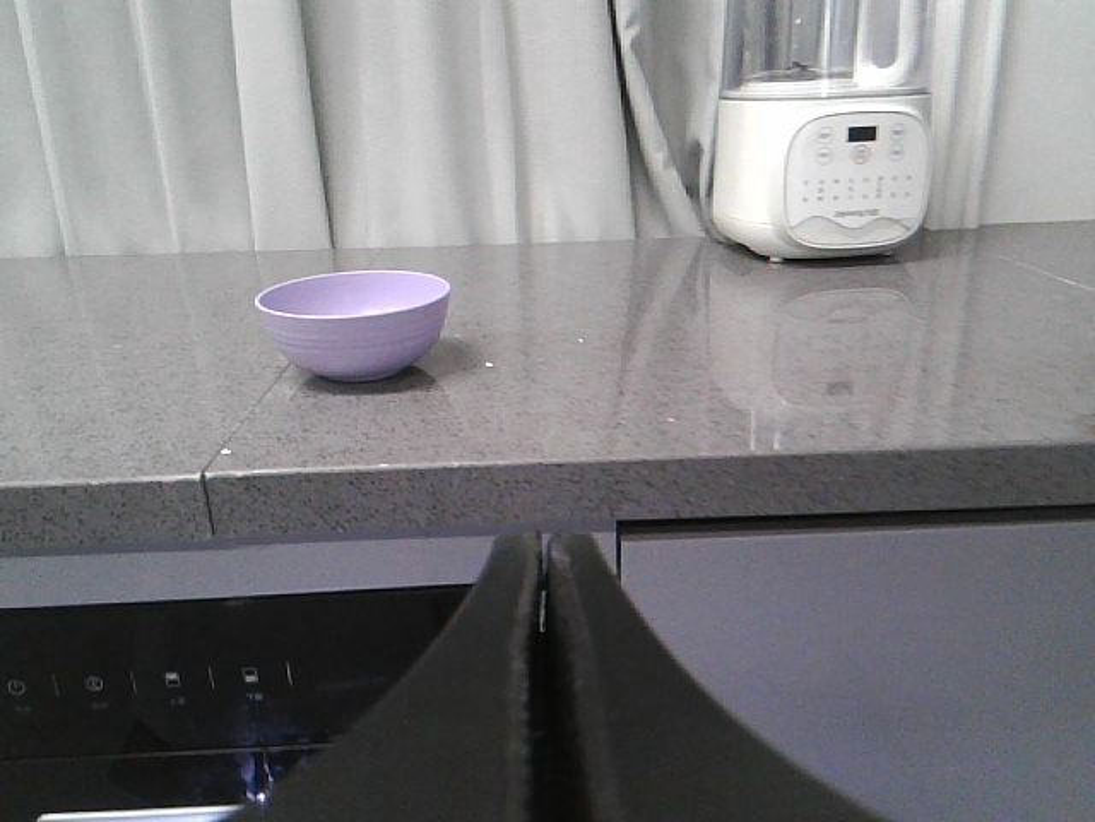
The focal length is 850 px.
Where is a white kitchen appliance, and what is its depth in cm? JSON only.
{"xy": [823, 146], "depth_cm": 82.9}
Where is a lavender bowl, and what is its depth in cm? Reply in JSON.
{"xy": [351, 326], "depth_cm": 55.0}
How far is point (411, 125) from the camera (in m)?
1.022
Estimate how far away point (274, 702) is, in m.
0.539
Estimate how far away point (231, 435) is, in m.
0.521
